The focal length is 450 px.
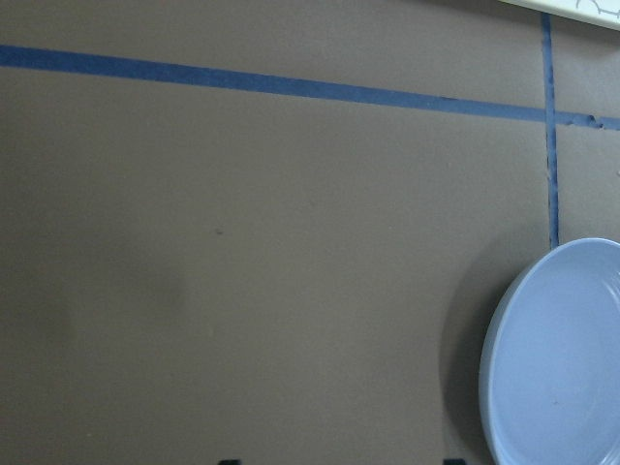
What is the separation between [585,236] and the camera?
13.88 inches

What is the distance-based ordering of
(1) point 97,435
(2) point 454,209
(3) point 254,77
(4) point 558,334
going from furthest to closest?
1. (4) point 558,334
2. (2) point 454,209
3. (3) point 254,77
4. (1) point 97,435

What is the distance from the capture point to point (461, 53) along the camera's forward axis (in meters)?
0.307

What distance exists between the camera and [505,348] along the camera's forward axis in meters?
0.311

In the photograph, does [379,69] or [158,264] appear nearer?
[158,264]

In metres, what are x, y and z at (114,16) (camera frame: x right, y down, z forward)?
(-0.098, -0.109, 0.224)

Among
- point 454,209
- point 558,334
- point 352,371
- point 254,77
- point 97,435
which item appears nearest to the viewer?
point 97,435

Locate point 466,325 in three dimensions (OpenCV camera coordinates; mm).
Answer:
(106, 62, 306)

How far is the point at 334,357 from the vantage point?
10.54 inches

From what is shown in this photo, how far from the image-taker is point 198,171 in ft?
0.781

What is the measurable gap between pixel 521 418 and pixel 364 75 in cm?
25.8

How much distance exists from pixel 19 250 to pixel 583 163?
383mm

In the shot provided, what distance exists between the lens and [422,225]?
0.962ft

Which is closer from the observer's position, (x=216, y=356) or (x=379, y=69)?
(x=216, y=356)

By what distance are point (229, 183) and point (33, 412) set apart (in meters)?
0.144

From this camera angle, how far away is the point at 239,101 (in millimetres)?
247

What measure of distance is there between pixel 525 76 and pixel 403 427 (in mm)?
262

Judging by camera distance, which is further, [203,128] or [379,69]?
[379,69]

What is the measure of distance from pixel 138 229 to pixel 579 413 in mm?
341

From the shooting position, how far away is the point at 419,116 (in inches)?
11.53

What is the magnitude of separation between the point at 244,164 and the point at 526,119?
21.5cm

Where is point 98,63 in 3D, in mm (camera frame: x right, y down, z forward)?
(-104, -84, 220)

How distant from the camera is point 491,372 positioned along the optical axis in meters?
0.287
